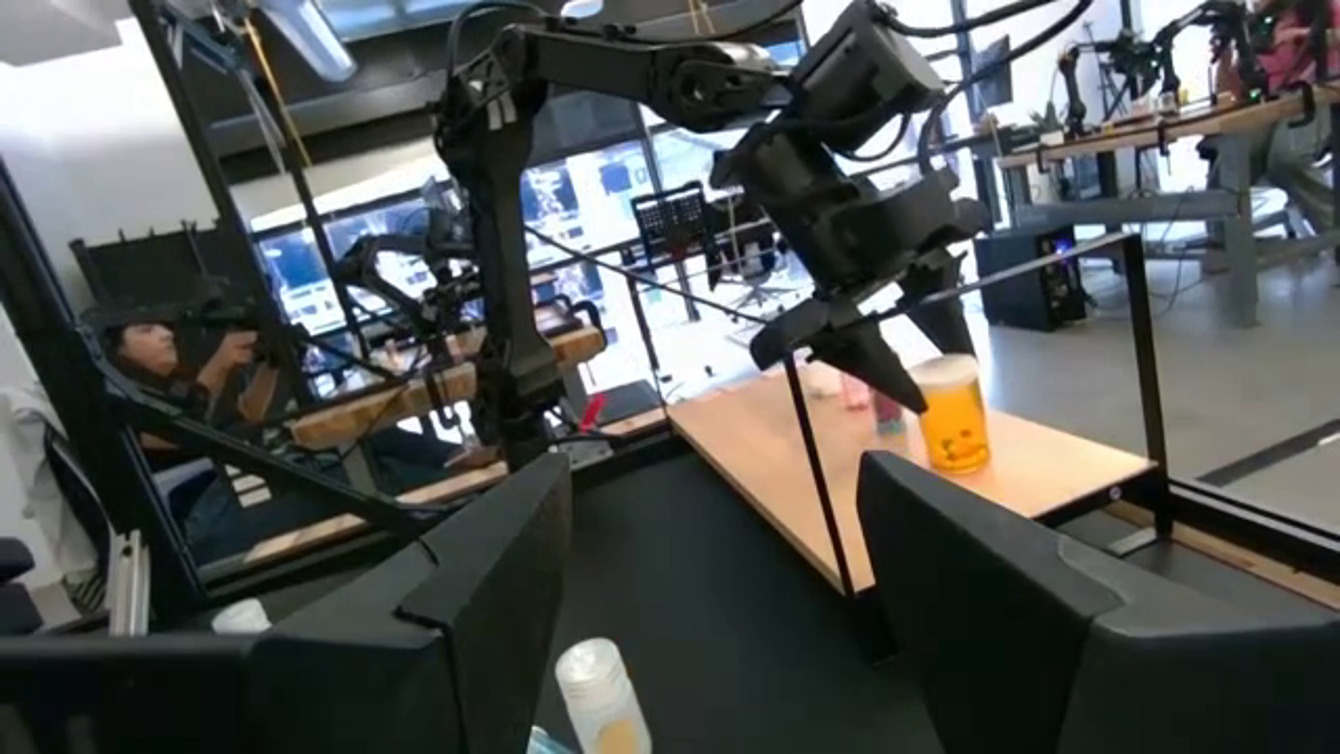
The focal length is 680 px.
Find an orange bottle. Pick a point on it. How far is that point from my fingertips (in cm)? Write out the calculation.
Where the fingertips would meet: at (733, 486), depth ~ 10.9 cm
Orange bottle: at (951, 419), depth ~ 42.7 cm
Forward = object depth - fingertip depth = 42.7 - 10.9 = 31.8 cm
Right of the fingertips ~ 16.9 cm
Down from the fingertips ~ 1.3 cm
Total distance = sqrt(forward**2 + right**2 + down**2) = sqrt(31.8**2 + 16.9**2 + 1.3**2) = 36.0 cm
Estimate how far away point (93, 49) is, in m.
3.39
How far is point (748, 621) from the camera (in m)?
0.42
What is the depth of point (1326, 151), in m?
2.66
